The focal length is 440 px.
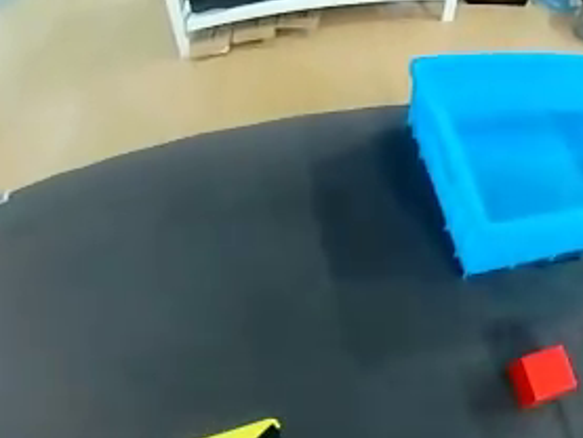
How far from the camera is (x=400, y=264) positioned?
30.6 cm

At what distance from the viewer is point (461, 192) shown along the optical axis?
254mm

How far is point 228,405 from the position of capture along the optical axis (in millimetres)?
263

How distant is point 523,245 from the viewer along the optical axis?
0.26 meters

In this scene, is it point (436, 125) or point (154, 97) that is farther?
point (154, 97)

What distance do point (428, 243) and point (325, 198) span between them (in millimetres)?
88

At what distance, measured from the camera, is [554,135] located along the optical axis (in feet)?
1.14

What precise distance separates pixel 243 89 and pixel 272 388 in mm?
1403

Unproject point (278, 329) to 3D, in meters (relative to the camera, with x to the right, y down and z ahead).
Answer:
(-0.010, 0.072, 0.290)

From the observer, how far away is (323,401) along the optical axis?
0.26 meters

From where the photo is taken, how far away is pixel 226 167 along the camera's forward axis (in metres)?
0.38

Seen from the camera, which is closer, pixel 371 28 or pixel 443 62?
pixel 443 62

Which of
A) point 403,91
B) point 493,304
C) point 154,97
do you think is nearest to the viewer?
point 493,304

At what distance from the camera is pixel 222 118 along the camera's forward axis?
4.831 feet

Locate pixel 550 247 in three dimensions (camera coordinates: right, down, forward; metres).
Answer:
(0.176, 0.018, 0.267)

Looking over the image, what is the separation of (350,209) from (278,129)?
11.2cm

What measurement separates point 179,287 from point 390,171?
0.615 feet

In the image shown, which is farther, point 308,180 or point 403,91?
point 403,91

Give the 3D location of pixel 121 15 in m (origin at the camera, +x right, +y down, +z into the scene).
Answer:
(-0.958, -1.028, 2.019)

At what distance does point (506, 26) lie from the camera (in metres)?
1.64

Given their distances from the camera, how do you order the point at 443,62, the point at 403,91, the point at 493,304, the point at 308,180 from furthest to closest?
the point at 403,91 > the point at 308,180 > the point at 443,62 > the point at 493,304

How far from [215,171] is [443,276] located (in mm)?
205

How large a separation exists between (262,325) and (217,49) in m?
1.59
